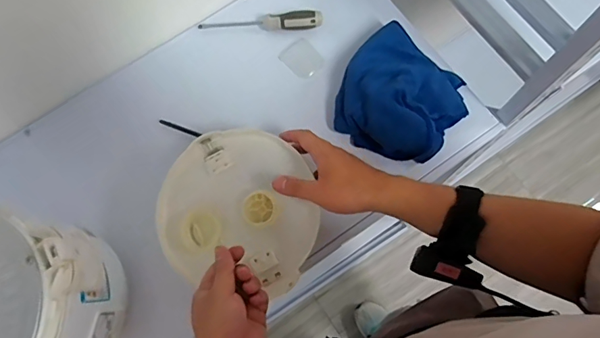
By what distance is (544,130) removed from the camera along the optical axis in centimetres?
170.7

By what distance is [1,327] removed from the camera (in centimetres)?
39.8

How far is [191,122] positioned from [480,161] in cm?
123.5

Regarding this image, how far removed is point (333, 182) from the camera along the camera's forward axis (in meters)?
0.49

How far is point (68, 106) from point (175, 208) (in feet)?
0.87

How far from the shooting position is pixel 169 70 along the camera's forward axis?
71.9cm

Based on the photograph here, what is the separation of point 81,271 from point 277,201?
0.23 m

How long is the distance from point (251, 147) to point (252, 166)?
26mm

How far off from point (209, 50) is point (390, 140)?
33.1 cm

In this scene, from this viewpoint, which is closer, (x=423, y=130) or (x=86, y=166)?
(x=423, y=130)

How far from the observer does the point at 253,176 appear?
1.886 ft

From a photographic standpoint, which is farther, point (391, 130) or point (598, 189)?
point (598, 189)

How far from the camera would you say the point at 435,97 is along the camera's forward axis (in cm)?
61.2

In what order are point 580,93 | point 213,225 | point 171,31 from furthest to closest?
point 580,93 > point 171,31 > point 213,225

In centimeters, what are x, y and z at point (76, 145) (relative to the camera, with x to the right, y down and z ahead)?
(-35.0, -3.6, 69.5)

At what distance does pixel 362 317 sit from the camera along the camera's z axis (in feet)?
4.65

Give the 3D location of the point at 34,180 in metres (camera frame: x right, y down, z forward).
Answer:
(-0.400, 0.018, 0.669)

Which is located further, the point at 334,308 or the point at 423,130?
the point at 334,308

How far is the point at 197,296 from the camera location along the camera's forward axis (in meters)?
0.49

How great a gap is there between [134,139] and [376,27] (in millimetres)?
428

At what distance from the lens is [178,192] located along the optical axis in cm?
58.3

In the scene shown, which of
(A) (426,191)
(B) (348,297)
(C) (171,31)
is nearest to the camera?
(A) (426,191)

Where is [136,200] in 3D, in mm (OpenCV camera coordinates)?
(-274, 53, 743)
